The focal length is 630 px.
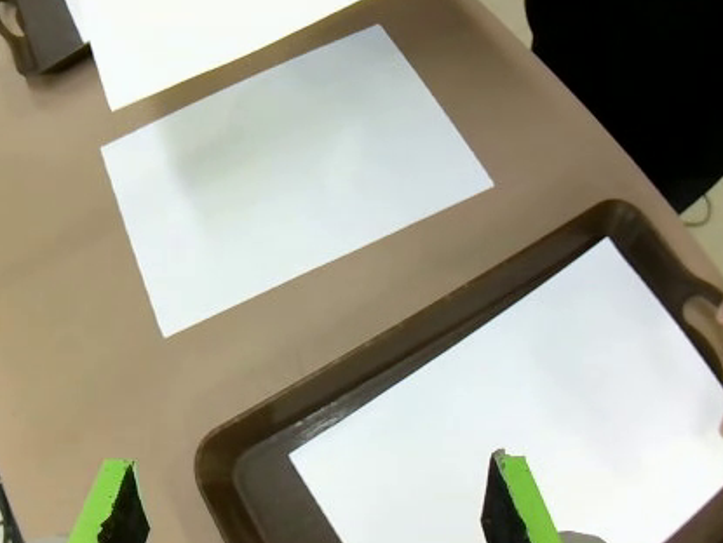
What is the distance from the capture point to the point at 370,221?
1.651 ft

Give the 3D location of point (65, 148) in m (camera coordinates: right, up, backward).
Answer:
(-0.286, 0.121, -0.556)

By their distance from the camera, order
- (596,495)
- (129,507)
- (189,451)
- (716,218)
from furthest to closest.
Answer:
1. (716,218)
2. (189,451)
3. (596,495)
4. (129,507)

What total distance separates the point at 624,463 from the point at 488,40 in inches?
15.57

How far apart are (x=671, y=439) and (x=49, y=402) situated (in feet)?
1.592

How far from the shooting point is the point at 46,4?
0.638 m

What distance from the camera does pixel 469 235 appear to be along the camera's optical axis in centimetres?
49.3

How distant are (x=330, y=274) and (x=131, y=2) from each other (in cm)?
24.9

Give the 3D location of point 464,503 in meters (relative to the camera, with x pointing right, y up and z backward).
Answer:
(0.073, -0.159, -0.410)

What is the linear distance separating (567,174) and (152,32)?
34.6 centimetres

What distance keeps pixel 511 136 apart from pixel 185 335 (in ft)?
1.044

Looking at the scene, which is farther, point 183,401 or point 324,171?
point 324,171

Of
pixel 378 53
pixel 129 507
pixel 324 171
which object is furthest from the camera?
pixel 378 53

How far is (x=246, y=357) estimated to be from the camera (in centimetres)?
46.6

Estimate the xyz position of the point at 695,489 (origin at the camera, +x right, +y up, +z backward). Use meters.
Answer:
(0.249, -0.158, -0.399)

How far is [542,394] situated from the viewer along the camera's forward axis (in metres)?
0.436

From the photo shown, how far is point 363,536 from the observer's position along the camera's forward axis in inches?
15.96

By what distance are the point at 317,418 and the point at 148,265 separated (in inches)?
7.59

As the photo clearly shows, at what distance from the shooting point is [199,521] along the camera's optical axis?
42.0 centimetres

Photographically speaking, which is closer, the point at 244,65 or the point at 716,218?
the point at 244,65

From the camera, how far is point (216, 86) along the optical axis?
0.569 m

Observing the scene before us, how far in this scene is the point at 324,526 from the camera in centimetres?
41.0

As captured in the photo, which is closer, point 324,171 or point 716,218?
point 324,171
